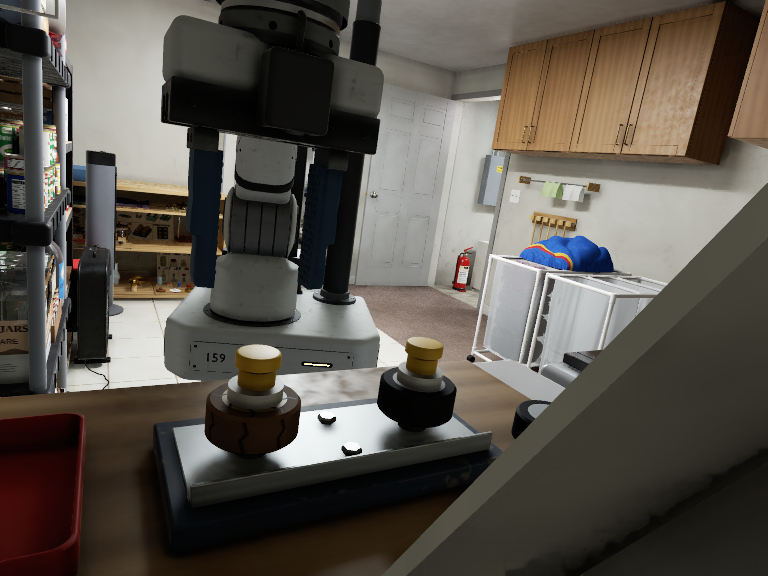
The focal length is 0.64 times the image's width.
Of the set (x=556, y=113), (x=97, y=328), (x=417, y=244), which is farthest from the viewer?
(x=417, y=244)

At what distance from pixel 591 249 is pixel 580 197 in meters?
0.796

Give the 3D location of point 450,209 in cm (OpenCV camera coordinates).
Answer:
(76.0, -89.7, 566.6)

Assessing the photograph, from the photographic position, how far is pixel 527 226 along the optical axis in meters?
4.345

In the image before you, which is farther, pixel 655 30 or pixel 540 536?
pixel 655 30

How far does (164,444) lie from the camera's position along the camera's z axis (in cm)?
31.8

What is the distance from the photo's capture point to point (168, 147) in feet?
13.550

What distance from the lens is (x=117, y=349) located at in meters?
2.841

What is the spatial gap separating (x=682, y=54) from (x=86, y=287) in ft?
11.417

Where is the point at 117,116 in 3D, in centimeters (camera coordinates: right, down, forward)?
(-209.8, -135.0, 390.3)

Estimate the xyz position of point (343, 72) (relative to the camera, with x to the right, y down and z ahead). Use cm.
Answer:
(-2.2, -11.5, 26.5)

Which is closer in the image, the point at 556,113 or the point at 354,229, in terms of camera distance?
the point at 354,229

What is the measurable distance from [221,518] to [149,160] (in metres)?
4.408

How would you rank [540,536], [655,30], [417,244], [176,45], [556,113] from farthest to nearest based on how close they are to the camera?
[417,244], [556,113], [655,30], [176,45], [540,536]

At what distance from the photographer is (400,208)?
5.221 m

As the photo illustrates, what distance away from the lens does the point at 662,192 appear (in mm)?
3302

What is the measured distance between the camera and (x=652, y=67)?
2.998 m

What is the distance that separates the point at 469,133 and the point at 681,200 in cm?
277.2

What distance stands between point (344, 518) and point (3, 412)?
261 millimetres

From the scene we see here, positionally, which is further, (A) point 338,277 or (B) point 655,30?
(B) point 655,30

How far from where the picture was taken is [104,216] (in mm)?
3226

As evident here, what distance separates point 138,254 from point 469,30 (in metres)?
3.253

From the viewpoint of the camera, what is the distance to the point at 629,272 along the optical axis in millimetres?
3502
